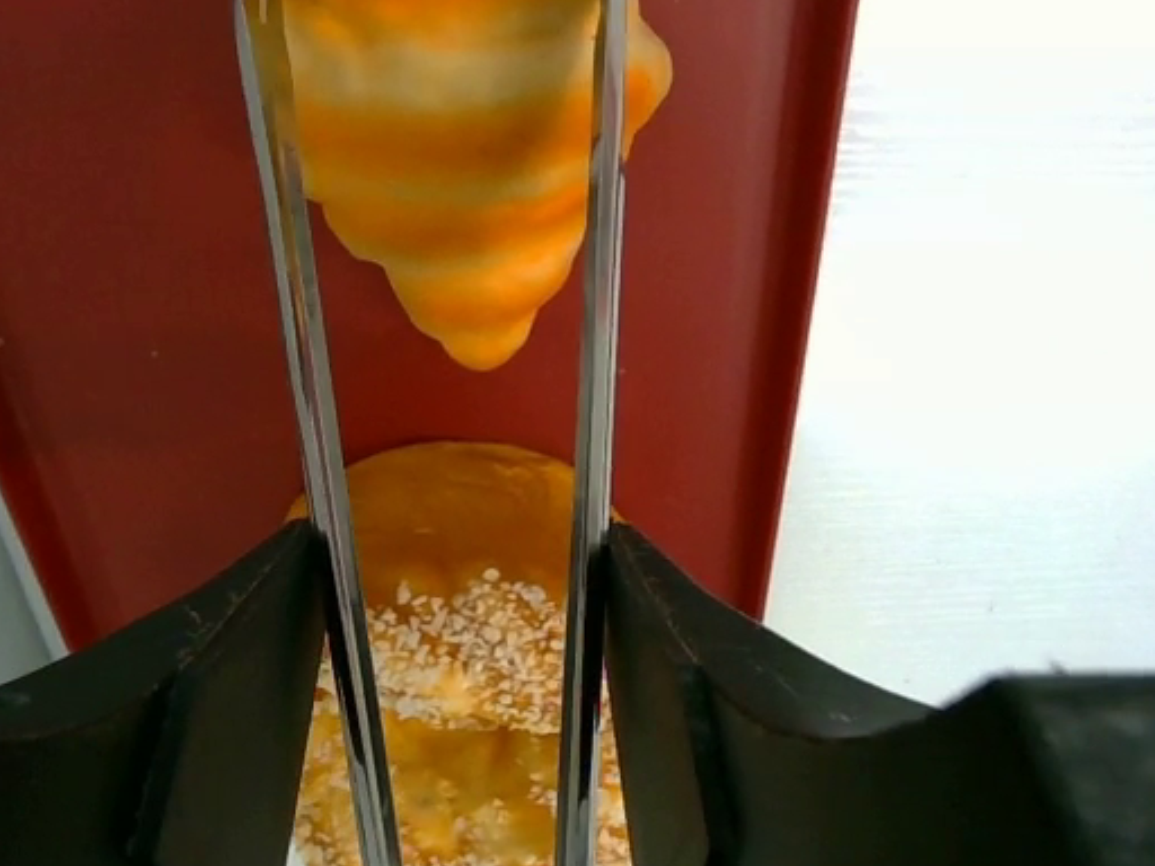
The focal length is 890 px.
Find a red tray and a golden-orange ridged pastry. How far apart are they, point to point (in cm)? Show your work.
Red tray: at (25, 48), depth ≈ 19.6 cm
Golden-orange ridged pastry: at (441, 7), depth ≈ 14.8 cm
Gap across the image ≈ 9.8 cm
Depth gap = 19.6 − 14.8 = 4.8 cm
Distance = √(gap across the image² + depth gap²) = √(9.8² + 4.8²) = 10.9 cm
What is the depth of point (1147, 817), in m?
0.031
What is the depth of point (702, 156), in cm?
20.9
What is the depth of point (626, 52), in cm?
15.8
